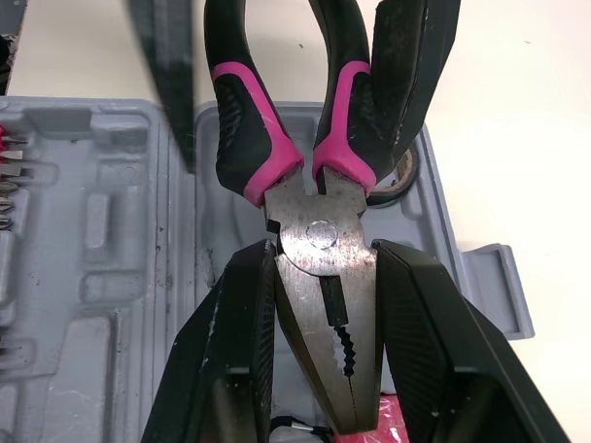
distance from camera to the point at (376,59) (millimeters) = 107
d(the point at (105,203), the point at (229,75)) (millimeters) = 94
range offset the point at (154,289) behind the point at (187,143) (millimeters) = 51
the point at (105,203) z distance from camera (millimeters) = 165
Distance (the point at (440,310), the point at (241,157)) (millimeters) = 60
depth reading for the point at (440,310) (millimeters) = 65
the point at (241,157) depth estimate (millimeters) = 97
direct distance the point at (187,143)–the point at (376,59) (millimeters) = 58
